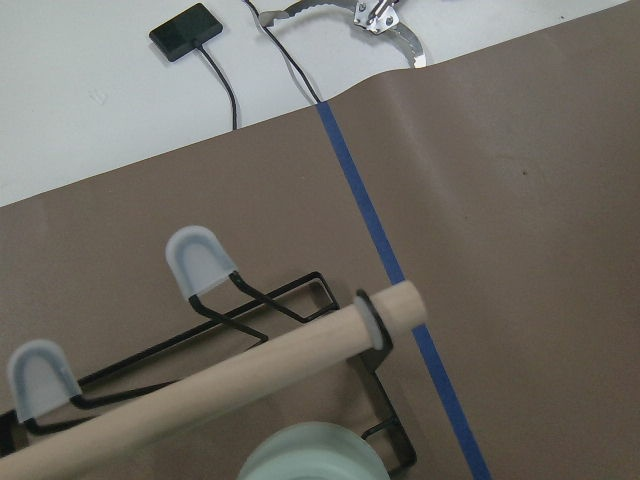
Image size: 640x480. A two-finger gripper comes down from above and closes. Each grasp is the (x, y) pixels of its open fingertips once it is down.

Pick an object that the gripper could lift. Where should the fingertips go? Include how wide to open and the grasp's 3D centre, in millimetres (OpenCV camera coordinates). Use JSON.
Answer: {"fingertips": [[63, 466], [93, 326]], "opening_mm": 52, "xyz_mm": [-93, 59, 179]}

